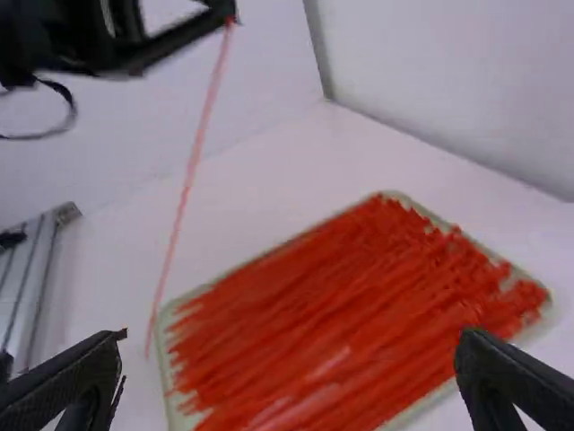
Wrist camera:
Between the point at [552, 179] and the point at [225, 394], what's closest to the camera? the point at [225, 394]
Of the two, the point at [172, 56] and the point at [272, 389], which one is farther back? the point at [272, 389]
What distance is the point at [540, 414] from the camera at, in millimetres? 64 mm
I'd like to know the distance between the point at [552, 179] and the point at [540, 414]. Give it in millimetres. 490 mm
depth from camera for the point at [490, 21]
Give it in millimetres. 434 mm
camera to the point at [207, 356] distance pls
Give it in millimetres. 379 mm
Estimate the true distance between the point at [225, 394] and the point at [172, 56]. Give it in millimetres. 296 mm
